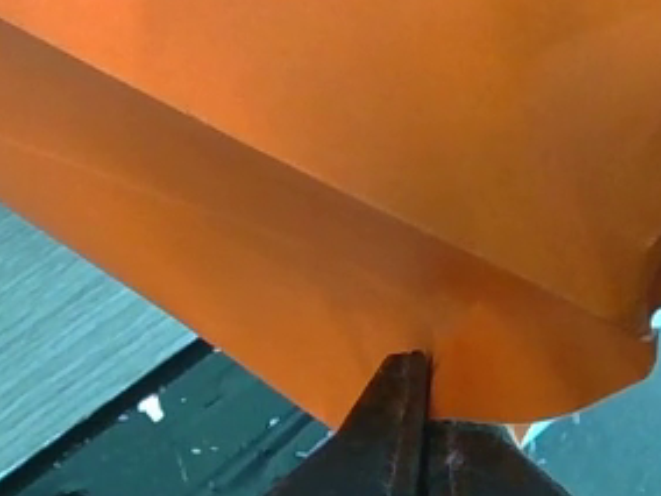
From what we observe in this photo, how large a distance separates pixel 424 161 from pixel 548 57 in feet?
0.064

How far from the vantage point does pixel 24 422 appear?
32.9cm

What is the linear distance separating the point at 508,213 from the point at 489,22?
23 mm

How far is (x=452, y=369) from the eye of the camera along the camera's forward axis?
13.5 cm

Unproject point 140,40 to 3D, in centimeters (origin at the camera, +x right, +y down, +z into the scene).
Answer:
(-2.3, -2.5, 12.5)

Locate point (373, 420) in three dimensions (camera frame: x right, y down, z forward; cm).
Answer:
(0.5, 1.9, 11.1)

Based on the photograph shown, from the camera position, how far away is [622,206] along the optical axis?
111 mm

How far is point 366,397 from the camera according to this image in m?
0.120

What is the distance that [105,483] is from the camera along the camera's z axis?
34.5cm

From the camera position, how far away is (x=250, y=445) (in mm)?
366

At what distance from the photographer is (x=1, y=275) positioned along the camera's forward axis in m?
0.314

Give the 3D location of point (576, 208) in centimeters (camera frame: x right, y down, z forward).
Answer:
(2.8, -0.5, 11.3)

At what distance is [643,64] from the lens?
0.102 metres

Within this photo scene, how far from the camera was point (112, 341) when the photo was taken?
33.6 cm
